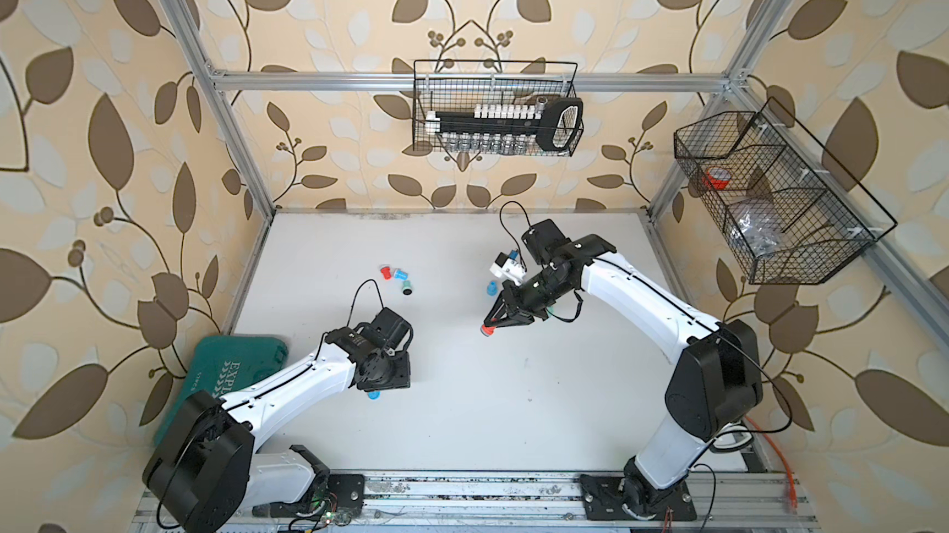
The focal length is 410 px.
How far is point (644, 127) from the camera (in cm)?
104.5
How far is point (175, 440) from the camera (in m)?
0.436
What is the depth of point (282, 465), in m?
0.583
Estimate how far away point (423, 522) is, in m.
0.731
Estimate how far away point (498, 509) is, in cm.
74.7
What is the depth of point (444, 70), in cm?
93.1
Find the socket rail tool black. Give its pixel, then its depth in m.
(557, 122), 0.845 m
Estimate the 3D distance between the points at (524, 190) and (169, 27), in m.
0.935
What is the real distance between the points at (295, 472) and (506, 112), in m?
0.744
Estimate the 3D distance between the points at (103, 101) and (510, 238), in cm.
74.4
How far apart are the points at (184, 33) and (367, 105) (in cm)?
39.7
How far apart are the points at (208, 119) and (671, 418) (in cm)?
110.1
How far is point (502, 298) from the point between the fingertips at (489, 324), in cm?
6.9
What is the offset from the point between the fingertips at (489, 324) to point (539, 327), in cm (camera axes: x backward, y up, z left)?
2.9, 0.1, -9.2
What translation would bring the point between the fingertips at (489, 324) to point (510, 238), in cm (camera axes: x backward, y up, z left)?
-1.4, 17.2, -4.5
